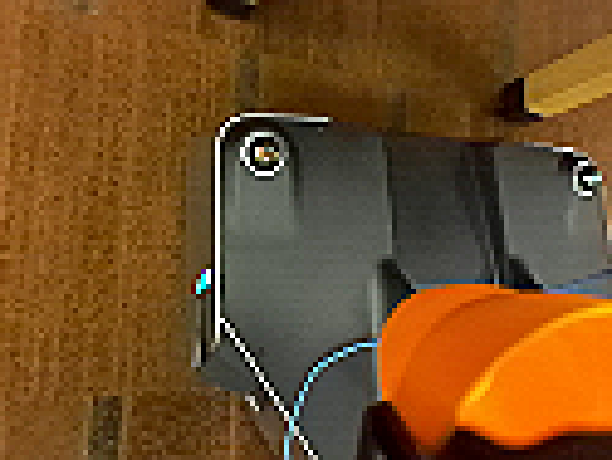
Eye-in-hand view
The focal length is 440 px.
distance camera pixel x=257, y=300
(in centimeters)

50.8

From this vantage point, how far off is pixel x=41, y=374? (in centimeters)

69.9

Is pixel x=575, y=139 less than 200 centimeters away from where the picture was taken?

Yes.

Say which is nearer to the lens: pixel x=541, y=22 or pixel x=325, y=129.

pixel x=325, y=129

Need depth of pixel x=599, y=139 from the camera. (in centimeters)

115.6

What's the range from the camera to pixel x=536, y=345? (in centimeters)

15.7

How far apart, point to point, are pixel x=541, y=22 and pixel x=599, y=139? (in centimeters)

34.4

